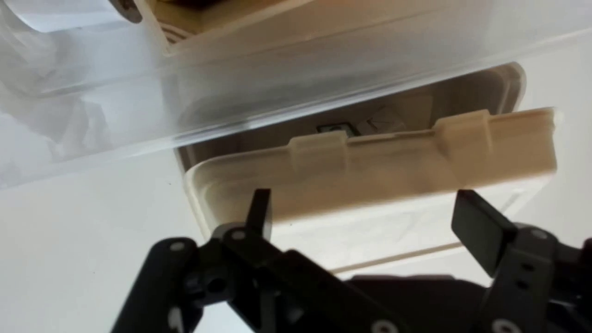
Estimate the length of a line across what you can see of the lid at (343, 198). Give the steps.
Actual span ≈ 20.4 cm
Opposite edges: (197, 220), (555, 168)
Span in the image = √((555 − 197)² + (220 − 168)²) = 362 px
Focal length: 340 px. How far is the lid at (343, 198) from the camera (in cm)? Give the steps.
Depth = focal length × actual span ÷ span in the image = 340 × 20.4 ÷ 362 = 19.2 cm
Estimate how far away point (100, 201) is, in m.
0.273
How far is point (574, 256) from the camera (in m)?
0.112
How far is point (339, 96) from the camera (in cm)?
13.6
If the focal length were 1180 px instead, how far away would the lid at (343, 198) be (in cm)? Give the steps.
Depth = focal length × actual span ÷ span in the image = 1180 × 20.4 ÷ 362 = 66.5 cm
